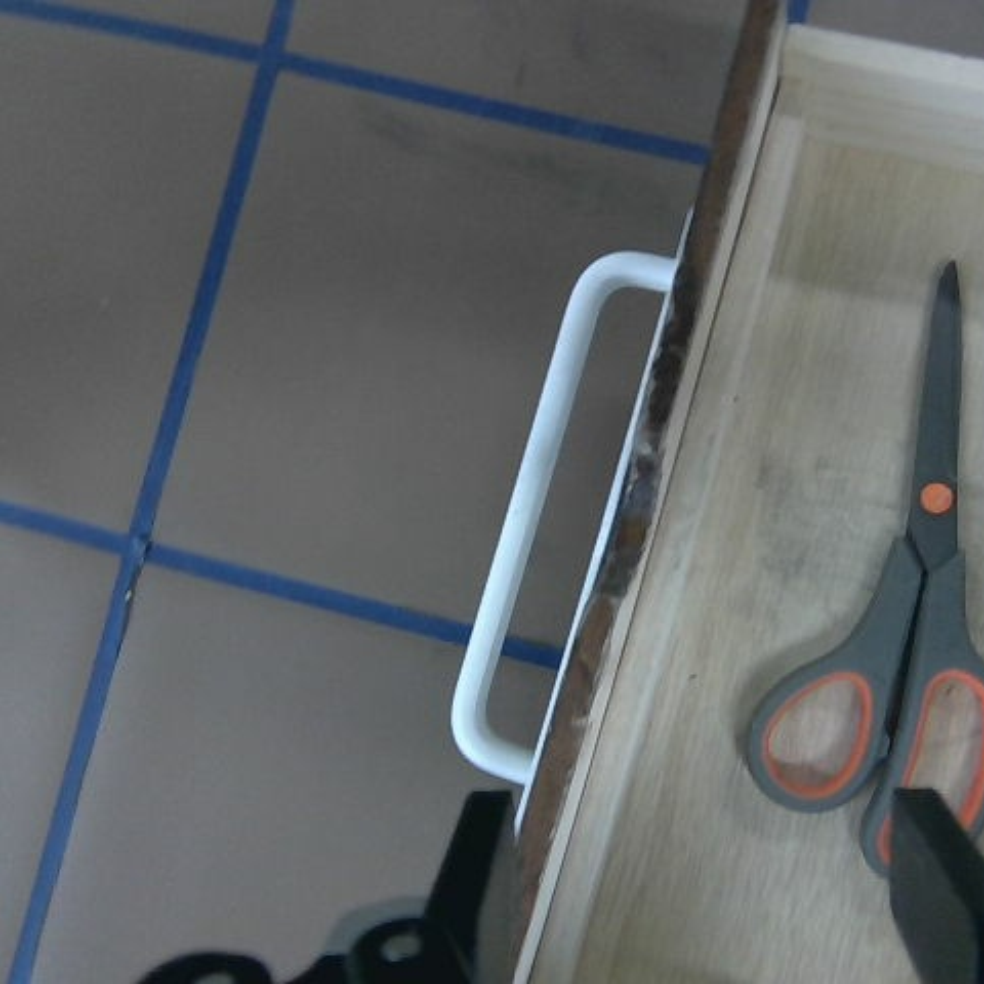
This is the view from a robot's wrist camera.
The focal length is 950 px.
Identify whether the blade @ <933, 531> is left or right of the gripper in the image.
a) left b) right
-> b
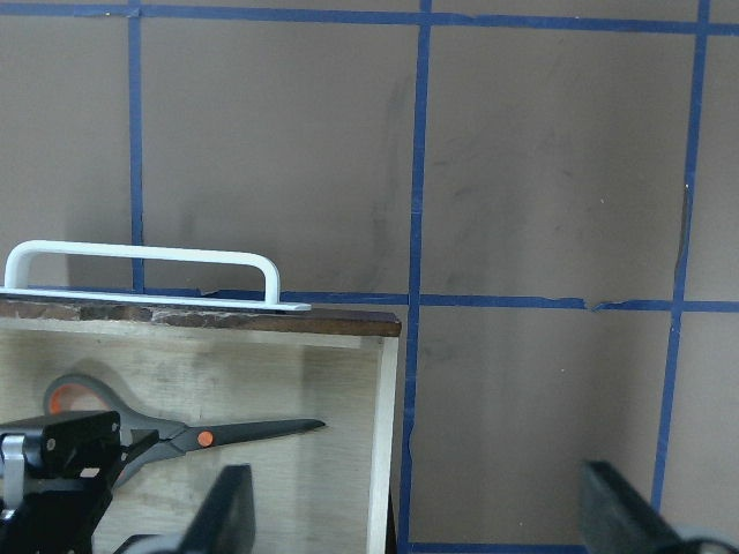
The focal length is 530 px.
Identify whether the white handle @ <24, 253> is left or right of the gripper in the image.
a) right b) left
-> b
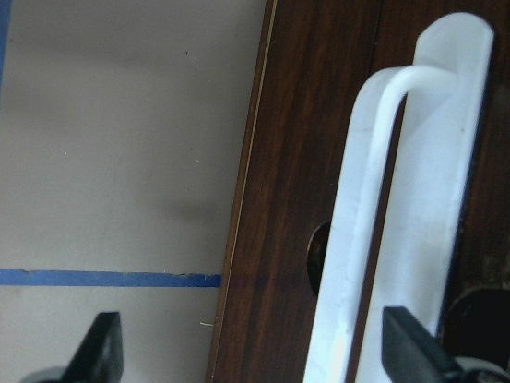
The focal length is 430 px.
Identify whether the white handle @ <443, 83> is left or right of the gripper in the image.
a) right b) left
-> a
